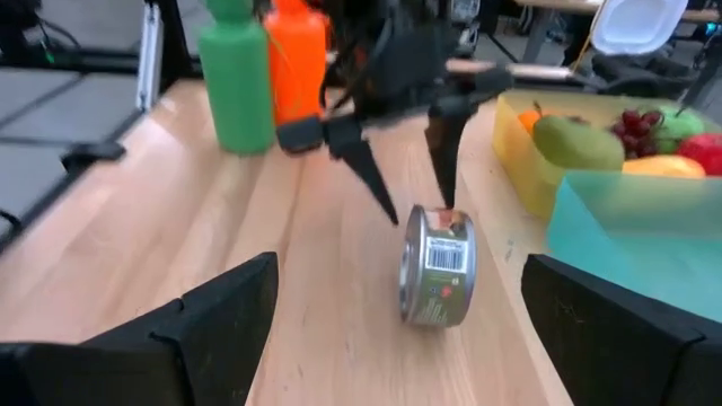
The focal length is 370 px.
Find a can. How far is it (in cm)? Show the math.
Pixel: (437, 270)
Edge pixels: (431, 325), (445, 208)
Apparent size = sqrt((445 - 431)**2 + (325 - 208)**2) = 118 px
Actual size ~ 7.6 cm
Distance from the camera = focal length * actual size / apparent size = 370 * 7.6 / 118 = 23.8 cm
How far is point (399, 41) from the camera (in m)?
0.209
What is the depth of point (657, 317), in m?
0.065
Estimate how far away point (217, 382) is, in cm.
7.1
